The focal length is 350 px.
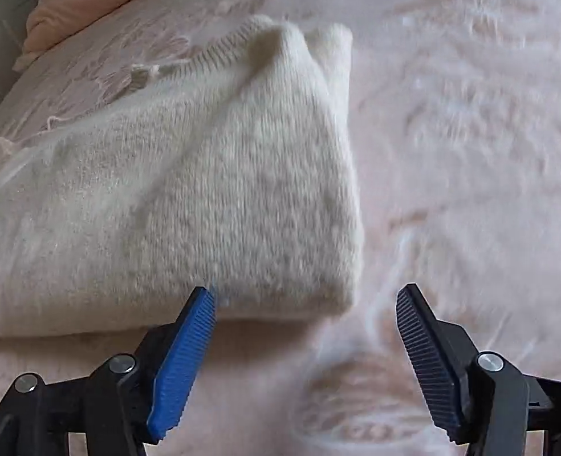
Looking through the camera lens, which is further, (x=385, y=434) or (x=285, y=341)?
(x=285, y=341)

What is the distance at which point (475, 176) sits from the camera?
15.7 cm

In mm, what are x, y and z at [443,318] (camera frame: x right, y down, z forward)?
(65, 37, 129)

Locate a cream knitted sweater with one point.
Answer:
(166, 193)

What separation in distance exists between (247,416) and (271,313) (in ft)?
0.166

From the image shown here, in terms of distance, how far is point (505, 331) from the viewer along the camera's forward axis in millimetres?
115

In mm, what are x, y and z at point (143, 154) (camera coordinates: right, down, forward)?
(-74, -38, 178)

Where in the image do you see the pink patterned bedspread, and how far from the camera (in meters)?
(560, 164), 0.139 meters

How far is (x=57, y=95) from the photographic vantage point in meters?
0.499

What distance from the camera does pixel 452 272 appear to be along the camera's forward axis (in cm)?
13.7

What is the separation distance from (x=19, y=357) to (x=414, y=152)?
0.306m

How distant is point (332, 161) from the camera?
141 millimetres

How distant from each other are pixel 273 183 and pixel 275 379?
0.272 feet

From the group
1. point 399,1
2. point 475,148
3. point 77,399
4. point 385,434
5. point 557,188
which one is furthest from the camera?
point 399,1

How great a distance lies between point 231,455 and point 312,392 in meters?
0.047

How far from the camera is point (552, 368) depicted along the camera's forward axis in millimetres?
99

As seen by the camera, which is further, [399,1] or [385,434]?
[399,1]

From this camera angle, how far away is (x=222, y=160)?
0.507ft

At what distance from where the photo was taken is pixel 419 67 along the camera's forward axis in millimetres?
215
